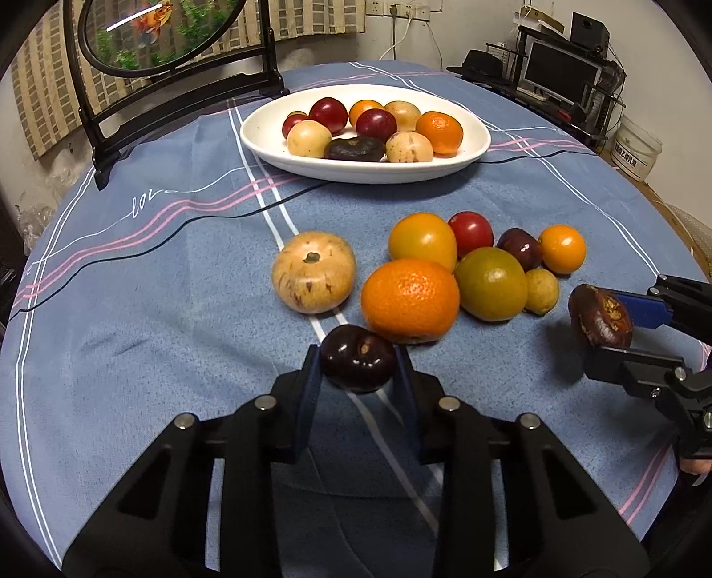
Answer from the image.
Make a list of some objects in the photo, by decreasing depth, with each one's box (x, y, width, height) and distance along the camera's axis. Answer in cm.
1. white oval plate: [240, 84, 251, 100], 24.3 cm
2. yellow-orange round fruit: [348, 100, 36, 29], 23.6 cm
3. red cherry tomato: [309, 97, 39, 38], 23.4 cm
4. red cherry tomato: [282, 112, 27, 27], 22.6 cm
5. red cherry tomato: [355, 108, 42, 35], 21.1 cm
6. yellow-orange round fruit: [415, 111, 49, 45], 20.9 cm
7. beige speckled round fruit: [287, 120, 45, 38], 19.9 cm
8. beige speckled round fruit: [386, 132, 47, 31], 19.3 cm
9. red cherry tomato: [448, 211, 46, 47], 14.8 cm
10. yellow-orange round fruit: [538, 224, 49, 51], 14.0 cm
11. yellow-orange round fruit: [388, 212, 69, 61], 13.6 cm
12. small yellow fruit: [525, 269, 34, 47], 12.7 cm
13. green round fruit: [454, 247, 74, 75], 11.8 cm
14. yellow-orange round fruit: [361, 258, 99, 86], 10.7 cm

